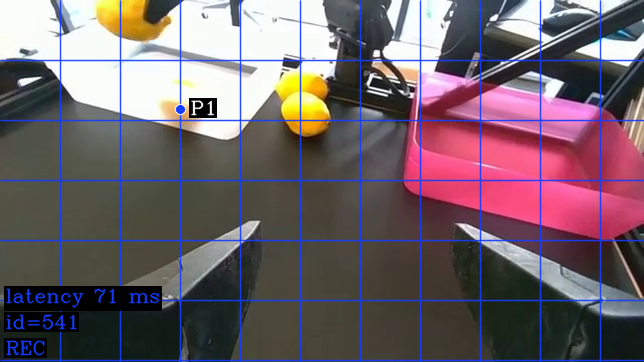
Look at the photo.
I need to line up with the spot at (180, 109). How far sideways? left 18 cm
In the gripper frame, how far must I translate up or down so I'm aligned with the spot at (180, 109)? up 1 cm
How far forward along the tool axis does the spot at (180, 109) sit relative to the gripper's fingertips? 29 cm
